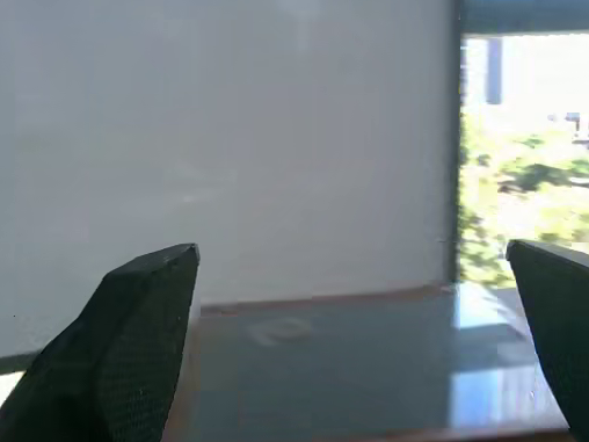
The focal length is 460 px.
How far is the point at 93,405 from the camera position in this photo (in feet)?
0.193

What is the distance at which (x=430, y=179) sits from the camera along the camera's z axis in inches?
26.88

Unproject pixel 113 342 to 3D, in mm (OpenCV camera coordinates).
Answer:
(-25, 17, 64)

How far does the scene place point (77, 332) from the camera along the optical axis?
0.067 metres

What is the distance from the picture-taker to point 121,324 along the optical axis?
0.067 m

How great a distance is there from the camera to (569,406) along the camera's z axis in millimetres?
78

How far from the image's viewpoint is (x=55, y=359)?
6.3 cm

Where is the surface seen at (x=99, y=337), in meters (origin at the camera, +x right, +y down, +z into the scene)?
(-0.028, 0.016, 0.065)

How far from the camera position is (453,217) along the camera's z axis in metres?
0.707

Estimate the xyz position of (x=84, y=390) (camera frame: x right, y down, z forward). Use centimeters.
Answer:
(-2.7, 2.1, 5.8)

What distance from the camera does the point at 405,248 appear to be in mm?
690

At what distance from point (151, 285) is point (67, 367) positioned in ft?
0.061

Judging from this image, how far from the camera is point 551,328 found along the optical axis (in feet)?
0.277
